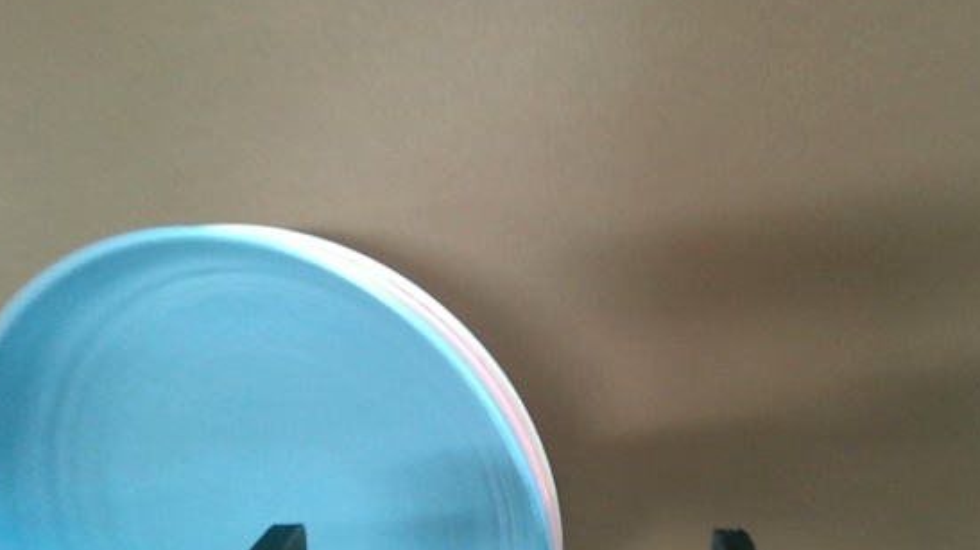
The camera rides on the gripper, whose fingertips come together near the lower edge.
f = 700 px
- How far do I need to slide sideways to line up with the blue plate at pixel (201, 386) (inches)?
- Something like 4 in to the left.
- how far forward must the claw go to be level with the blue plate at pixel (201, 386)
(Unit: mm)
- Approximately 73 mm.
